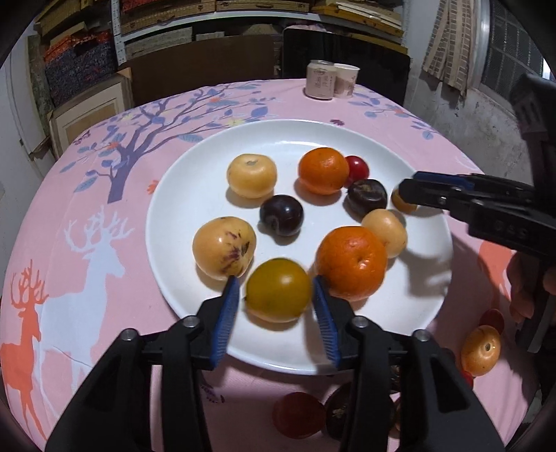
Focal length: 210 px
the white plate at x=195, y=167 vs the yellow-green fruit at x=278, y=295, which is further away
the white plate

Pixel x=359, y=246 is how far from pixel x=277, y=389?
roughly 10.1 cm

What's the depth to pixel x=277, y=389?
roughly 10.5 cm

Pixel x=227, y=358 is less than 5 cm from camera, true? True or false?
false

